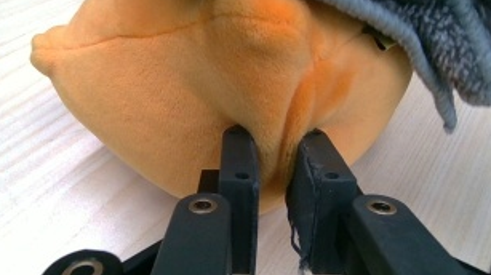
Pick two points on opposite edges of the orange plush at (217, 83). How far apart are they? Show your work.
True size ≈ 11.1 cm
Edges: (75, 16), (361, 152)
Size in pixels = √((361 - 75)² + (152 - 16)²) = 317 px
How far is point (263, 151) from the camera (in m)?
0.09
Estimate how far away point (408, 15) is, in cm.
9.8
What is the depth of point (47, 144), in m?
0.17
